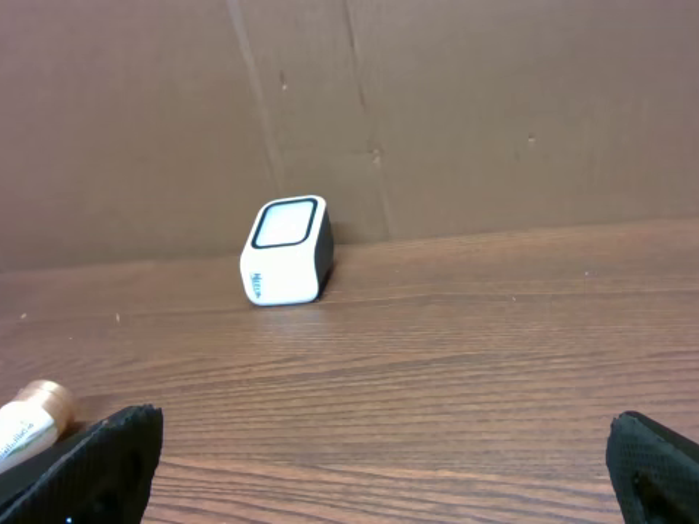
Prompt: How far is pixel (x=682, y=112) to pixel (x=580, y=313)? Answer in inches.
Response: 10.8 inches

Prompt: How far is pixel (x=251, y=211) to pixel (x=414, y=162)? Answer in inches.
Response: 10.1 inches

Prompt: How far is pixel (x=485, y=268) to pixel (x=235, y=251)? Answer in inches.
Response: 15.8 inches

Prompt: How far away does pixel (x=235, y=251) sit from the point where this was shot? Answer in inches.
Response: 29.5 inches

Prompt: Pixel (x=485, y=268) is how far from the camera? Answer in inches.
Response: 20.6 inches

